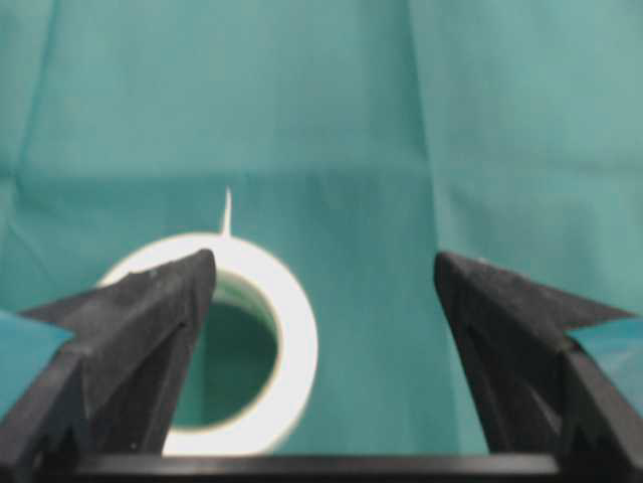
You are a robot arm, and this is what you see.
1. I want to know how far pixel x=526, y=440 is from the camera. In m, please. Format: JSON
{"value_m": 0.11}
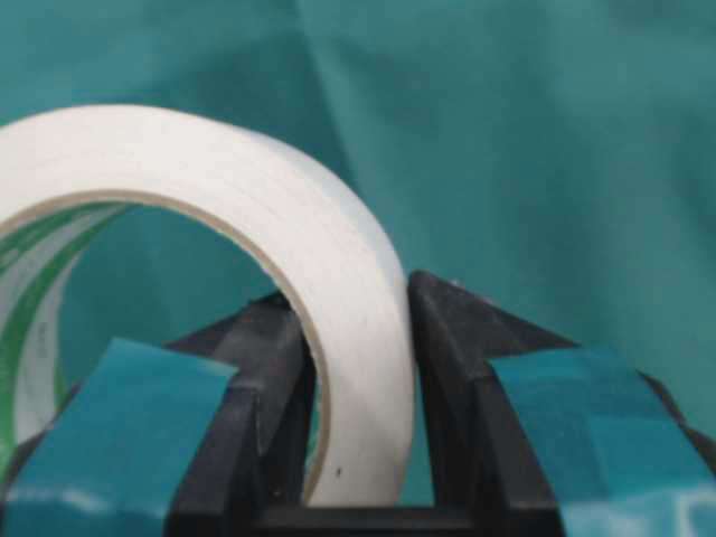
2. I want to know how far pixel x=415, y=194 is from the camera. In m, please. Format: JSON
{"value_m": 0.33}
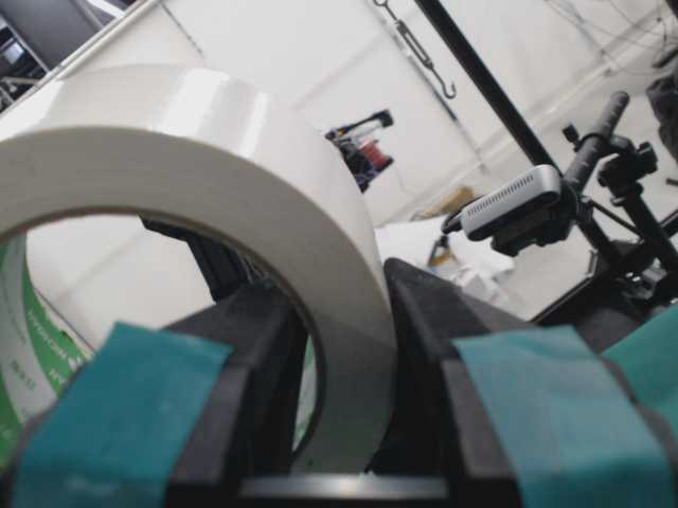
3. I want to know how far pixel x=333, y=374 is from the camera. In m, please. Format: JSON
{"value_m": 0.11}
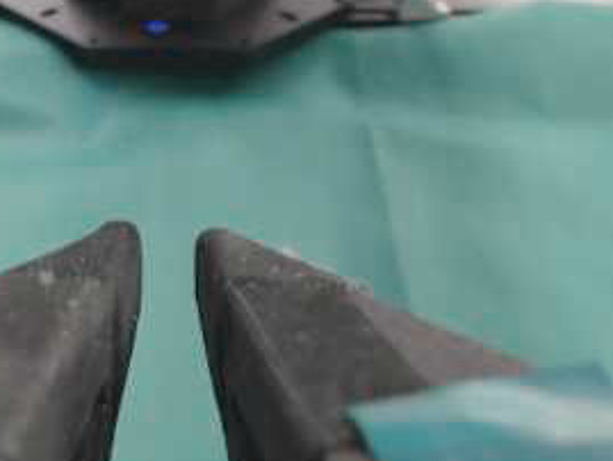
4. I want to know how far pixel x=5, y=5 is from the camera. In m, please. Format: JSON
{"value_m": 0.80}
